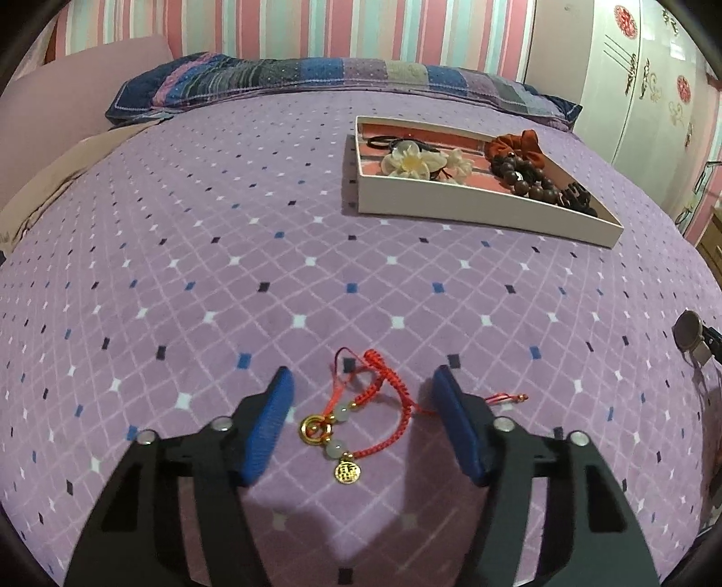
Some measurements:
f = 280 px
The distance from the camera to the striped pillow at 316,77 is 78.0 centimeters.
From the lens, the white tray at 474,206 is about 21.3 centimeters away.
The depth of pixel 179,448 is 6.0 centimeters.
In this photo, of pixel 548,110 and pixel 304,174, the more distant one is pixel 548,110.
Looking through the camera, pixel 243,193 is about 24.5 centimeters away.
